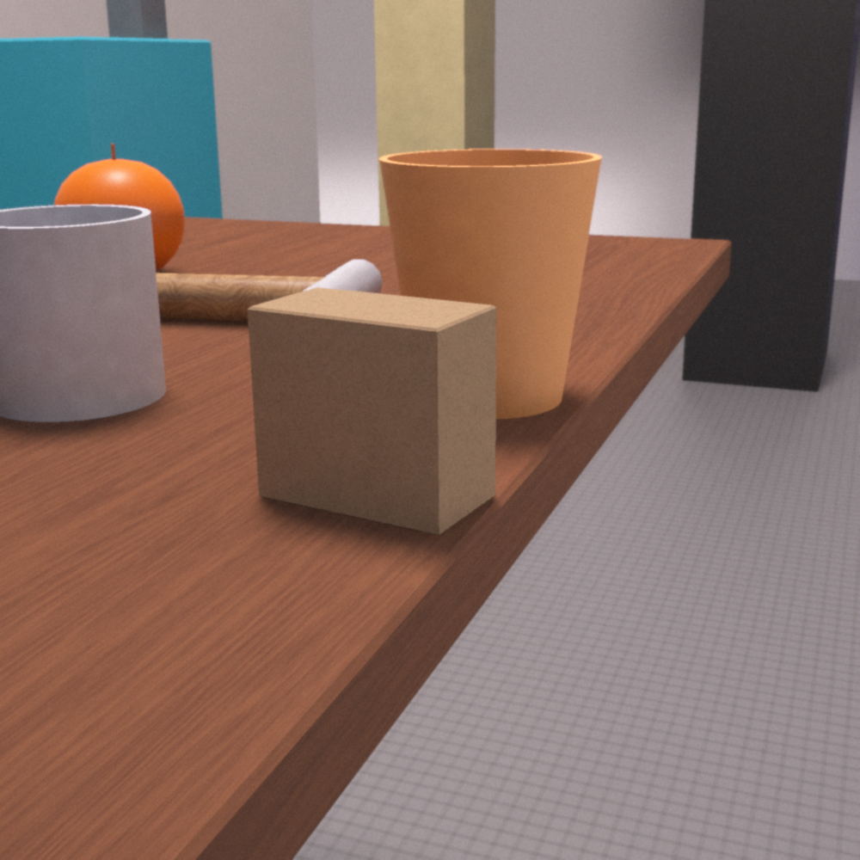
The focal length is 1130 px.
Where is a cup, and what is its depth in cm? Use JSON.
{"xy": [499, 251], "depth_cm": 41.6}
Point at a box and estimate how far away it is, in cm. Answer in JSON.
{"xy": [375, 405], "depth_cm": 33.4}
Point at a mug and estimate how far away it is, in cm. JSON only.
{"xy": [78, 313], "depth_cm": 43.8}
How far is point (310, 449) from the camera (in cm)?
35.1
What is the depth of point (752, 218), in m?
2.990
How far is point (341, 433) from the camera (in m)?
0.343
